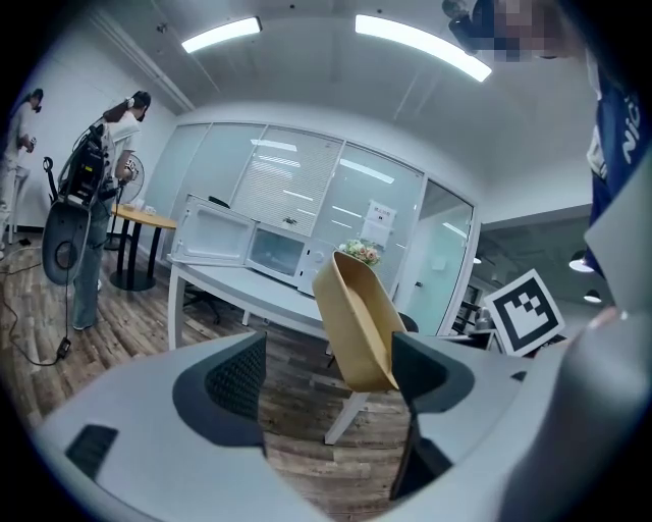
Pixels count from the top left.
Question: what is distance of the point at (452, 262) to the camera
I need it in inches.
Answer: 73.1 in

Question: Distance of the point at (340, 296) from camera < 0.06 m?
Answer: No

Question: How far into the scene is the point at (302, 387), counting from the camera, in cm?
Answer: 91.3 cm

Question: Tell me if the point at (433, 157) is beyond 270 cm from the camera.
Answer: No

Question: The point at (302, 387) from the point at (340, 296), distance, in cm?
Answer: 118.8 cm

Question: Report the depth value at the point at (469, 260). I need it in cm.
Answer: 168.4 cm

